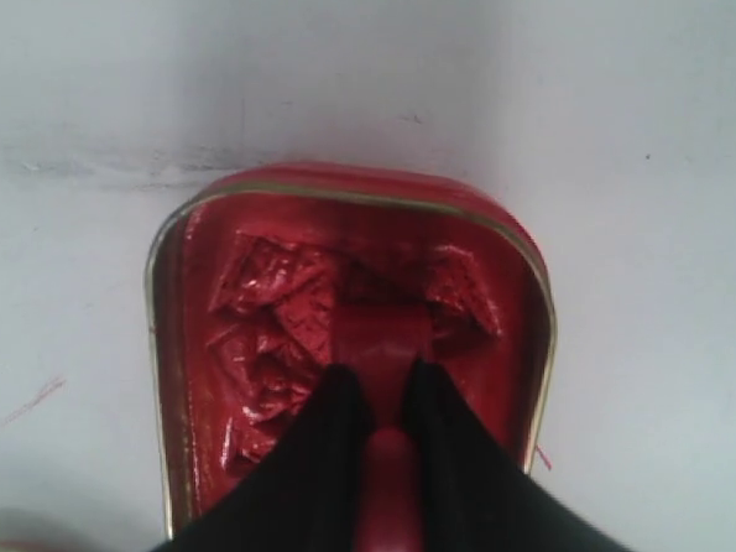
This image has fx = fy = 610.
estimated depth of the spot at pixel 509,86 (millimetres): 158
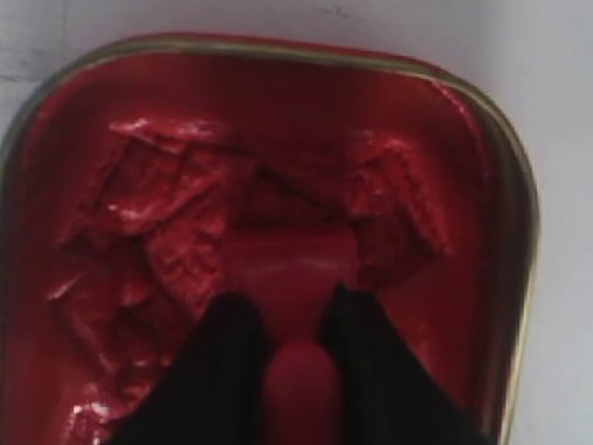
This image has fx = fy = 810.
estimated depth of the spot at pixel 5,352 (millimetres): 136
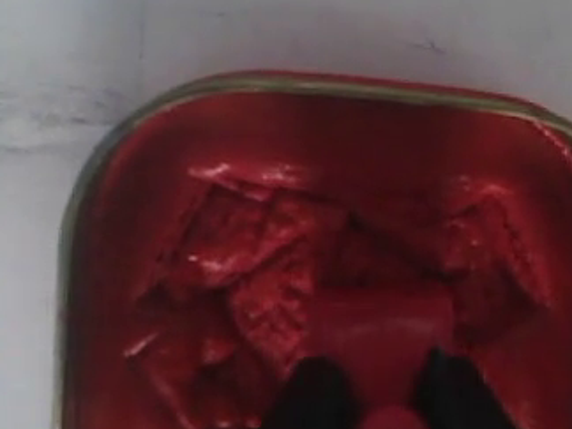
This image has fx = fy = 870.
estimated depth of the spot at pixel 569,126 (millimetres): 136
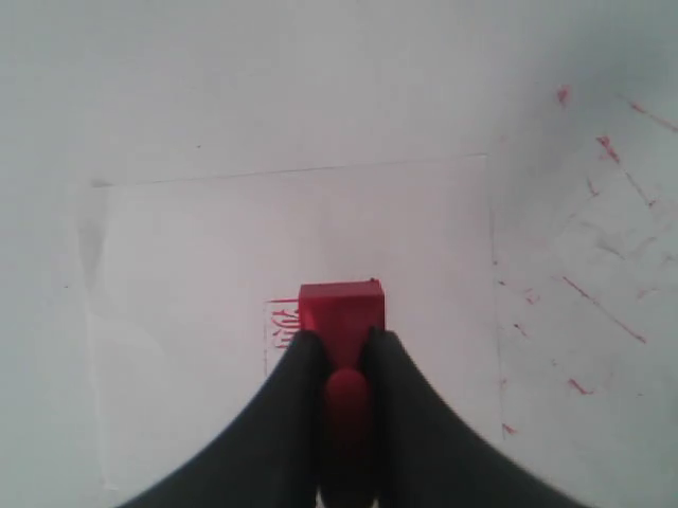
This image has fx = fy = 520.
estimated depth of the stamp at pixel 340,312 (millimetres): 116
